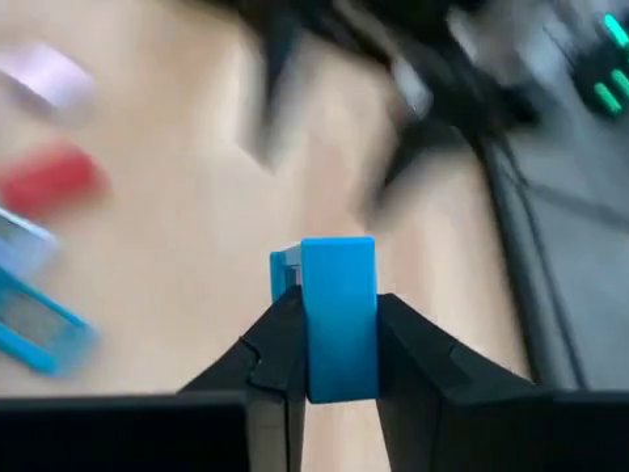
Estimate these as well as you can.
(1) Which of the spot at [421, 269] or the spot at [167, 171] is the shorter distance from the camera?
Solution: spot at [167, 171]
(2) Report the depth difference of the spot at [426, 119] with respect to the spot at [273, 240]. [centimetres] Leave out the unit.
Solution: -16
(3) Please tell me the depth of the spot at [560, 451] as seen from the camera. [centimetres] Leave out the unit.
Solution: 4
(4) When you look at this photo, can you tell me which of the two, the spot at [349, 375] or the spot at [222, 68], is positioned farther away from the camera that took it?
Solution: spot at [222, 68]
